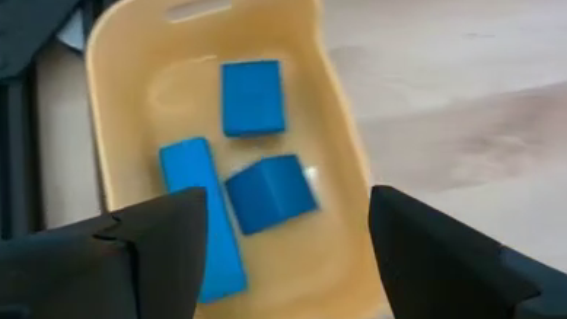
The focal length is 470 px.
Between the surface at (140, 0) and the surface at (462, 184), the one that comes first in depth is the surface at (140, 0).
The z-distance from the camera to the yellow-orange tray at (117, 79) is 21.9 cm.
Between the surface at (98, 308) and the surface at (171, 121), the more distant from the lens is the surface at (171, 121).
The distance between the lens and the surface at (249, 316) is 23.1 cm.
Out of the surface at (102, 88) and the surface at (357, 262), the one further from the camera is the surface at (357, 262).
